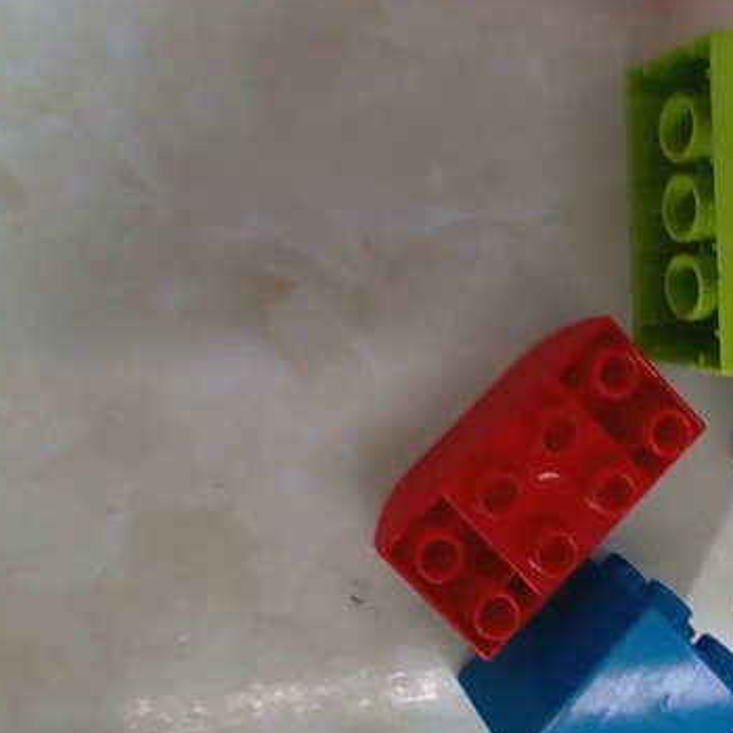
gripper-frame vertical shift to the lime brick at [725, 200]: up by 20 millimeters
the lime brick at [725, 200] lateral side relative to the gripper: right
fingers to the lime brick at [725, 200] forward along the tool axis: 72 millimeters
